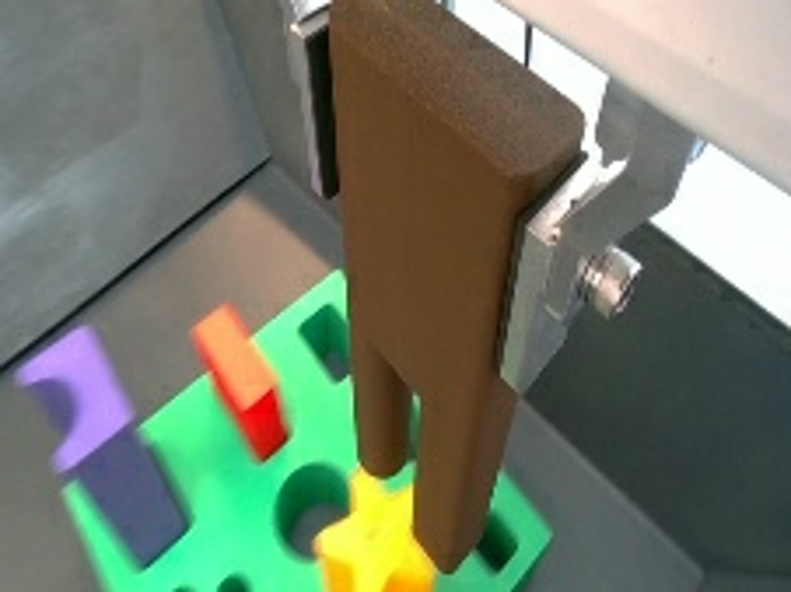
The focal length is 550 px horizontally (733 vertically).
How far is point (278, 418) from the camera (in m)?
0.360
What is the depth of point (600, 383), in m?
0.406
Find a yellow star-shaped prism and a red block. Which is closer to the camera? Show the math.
Yellow star-shaped prism: pixel (379, 583), depth ≈ 23.8 cm
Red block: pixel (243, 376), depth ≈ 34.1 cm
Compare the depths: 23.8 < 34.1
Closer to the camera: yellow star-shaped prism
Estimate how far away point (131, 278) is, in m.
0.505
